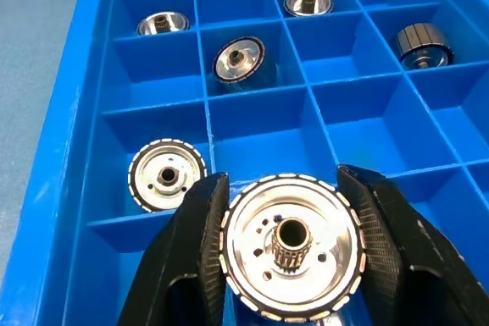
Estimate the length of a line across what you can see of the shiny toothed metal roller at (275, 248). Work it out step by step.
Real size ~ 3.7 cm
Edges: (220, 248), (363, 248)
Apparent size = 363 - 220 = 143 px
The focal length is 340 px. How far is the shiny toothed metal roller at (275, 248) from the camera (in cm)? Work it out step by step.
Depth = focal length * real size / apparent size = 340 * 3.7 / 143 = 8.8 cm
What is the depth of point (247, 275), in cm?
8.8
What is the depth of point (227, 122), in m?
0.19
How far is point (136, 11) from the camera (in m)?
0.25
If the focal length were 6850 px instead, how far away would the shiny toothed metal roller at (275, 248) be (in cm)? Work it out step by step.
Depth = focal length * real size / apparent size = 6850 * 3.7 / 143 = 177.2 cm
